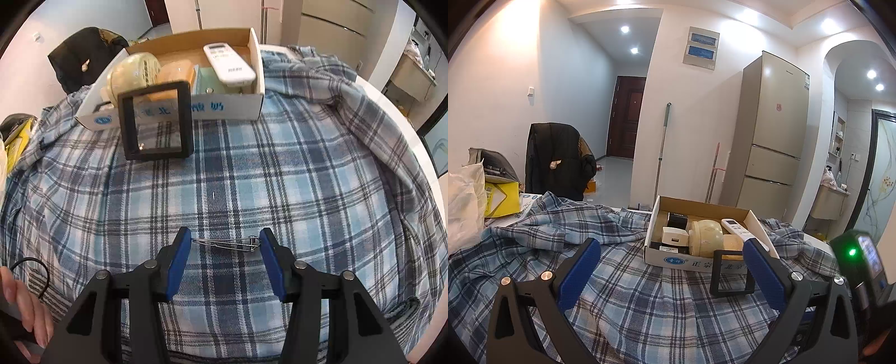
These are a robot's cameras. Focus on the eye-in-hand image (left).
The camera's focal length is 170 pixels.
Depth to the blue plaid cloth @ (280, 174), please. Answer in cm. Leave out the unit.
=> 14.9
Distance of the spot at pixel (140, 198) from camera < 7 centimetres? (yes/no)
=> No
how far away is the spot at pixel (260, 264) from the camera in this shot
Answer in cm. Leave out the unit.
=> 12.2
